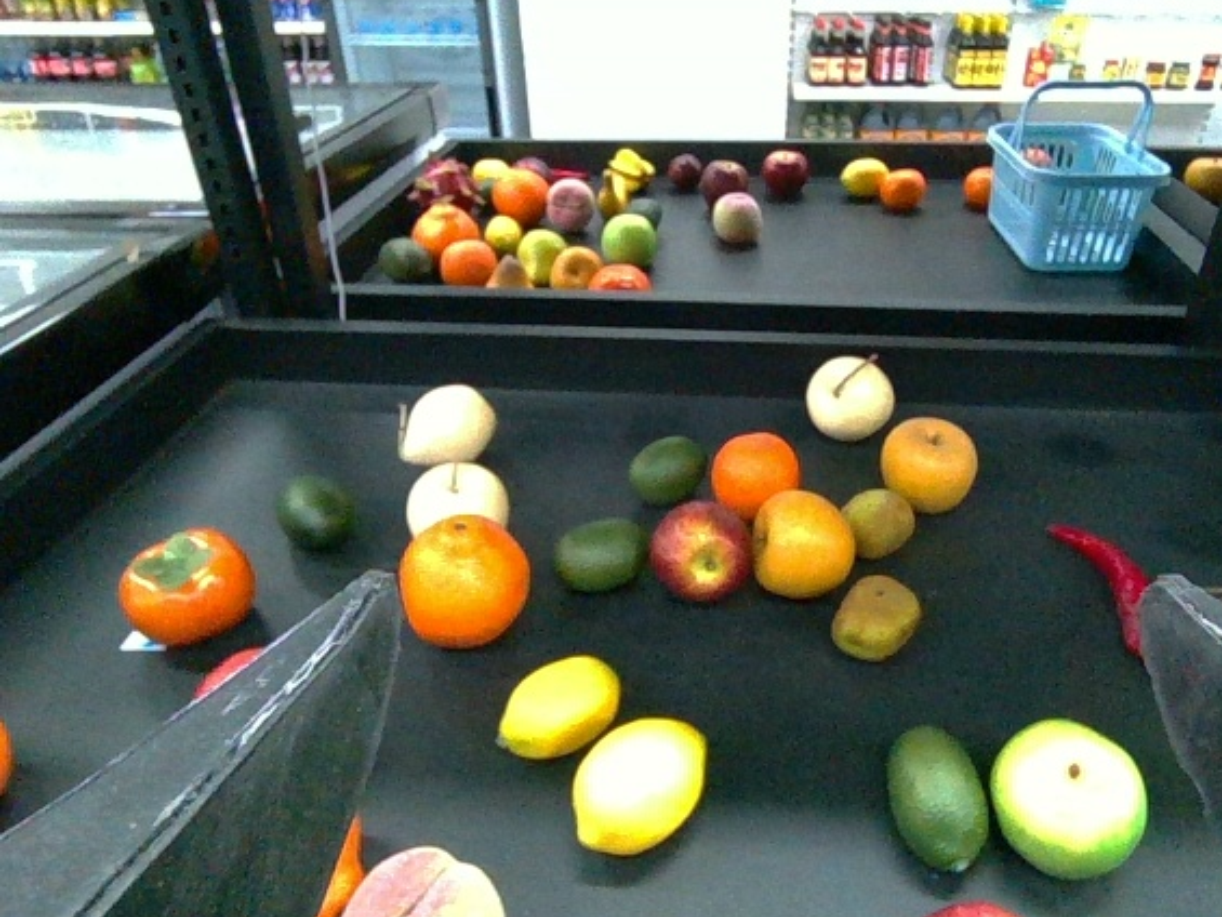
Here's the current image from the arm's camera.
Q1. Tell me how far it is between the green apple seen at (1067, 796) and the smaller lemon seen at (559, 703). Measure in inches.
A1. roughly 12.2 inches

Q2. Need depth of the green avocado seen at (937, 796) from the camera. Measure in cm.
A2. roughly 50.5 centimetres

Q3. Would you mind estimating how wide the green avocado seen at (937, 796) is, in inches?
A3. roughly 2.2 inches

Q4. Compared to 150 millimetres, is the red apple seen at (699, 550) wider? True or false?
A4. false

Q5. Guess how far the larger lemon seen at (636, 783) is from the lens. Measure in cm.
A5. roughly 50.7 centimetres

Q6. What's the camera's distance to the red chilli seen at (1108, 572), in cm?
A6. roughly 72.0 centimetres

